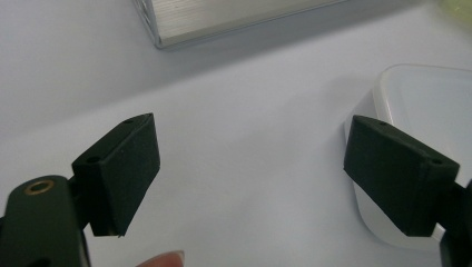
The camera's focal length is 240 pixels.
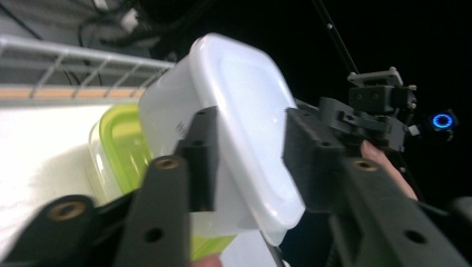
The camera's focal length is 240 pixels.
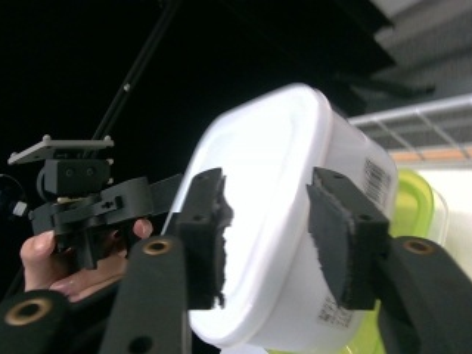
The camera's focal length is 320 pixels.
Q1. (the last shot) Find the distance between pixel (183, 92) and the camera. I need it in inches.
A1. 46.5

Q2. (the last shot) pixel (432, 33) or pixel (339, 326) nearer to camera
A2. pixel (339, 326)

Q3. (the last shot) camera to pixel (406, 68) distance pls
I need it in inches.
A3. 48.7

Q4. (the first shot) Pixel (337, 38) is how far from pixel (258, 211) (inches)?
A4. 8.8

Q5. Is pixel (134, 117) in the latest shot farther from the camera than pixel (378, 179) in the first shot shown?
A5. yes

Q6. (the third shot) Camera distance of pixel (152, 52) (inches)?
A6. 44.1

